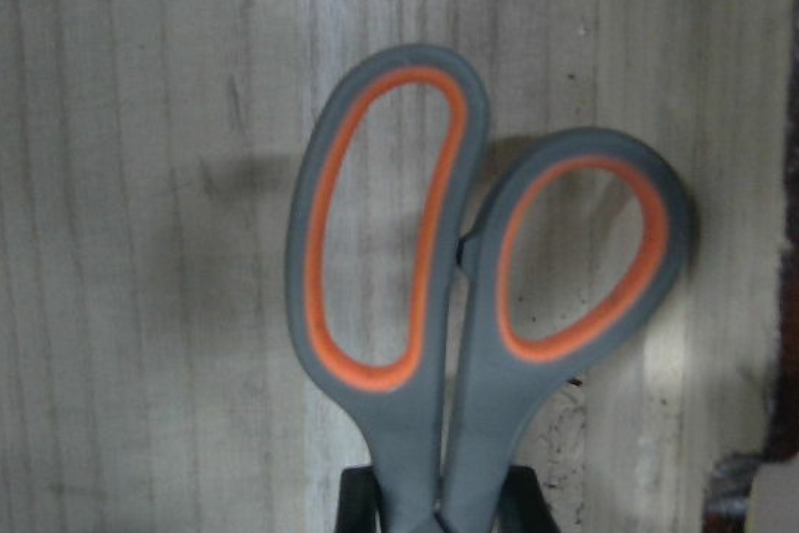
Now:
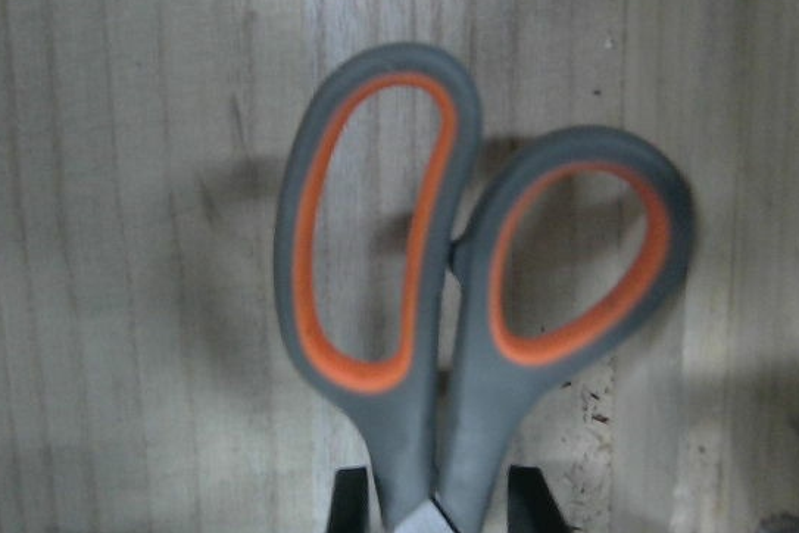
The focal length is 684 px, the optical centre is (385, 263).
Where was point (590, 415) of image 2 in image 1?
[565, 379]
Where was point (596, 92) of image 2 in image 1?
[571, 75]
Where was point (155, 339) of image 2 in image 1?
[156, 306]
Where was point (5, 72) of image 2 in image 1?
[15, 54]
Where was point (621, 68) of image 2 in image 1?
[593, 53]
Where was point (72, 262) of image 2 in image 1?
[78, 233]
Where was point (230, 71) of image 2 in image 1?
[228, 54]
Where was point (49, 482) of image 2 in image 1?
[55, 442]
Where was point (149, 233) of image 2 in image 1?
[151, 206]
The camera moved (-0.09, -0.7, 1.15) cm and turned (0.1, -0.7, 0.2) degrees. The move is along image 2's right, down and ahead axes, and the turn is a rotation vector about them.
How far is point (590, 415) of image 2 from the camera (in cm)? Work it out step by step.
Match in image 1: (565, 379)
Lens distortion: small
With the camera's turn undone = (565, 379) rotated by (-0.1, 0.7, -0.2) degrees = (574, 380)
Disparity in y = 380 − 415 = -35 px
Pixels from centre = 380 − 263 = 117 px
Depth = (focal length × move down − pixels from centre × move ahead) ÷ disparity = (684 × (-0.7) − 117 × 1.15) ÷ (-35) = (-478.8 − 134.55) ÷ (-35) = -613.35 ÷ (-35) = 17.5 cm
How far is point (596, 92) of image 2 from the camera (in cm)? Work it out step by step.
Match in image 1: (571, 75)
Lens distortion: small
With the camera's turn undone = (571, 75) rotated by (-0.1, 0.7, -0.2) degrees = (579, 75)
Disparity in x = 579 − 596 = -17 px
Pixels from centre = 579 − 385 = 194 px
Depth = (focal length × move right − pixels from centre × move ahead) ÷ disparity = (684 × (-0.09) − 194 × 1.15) ÷ (-17) = (-61.56 − 223.1) ÷ (-17) = -284.66 ÷ (-17) = 16.7 cm
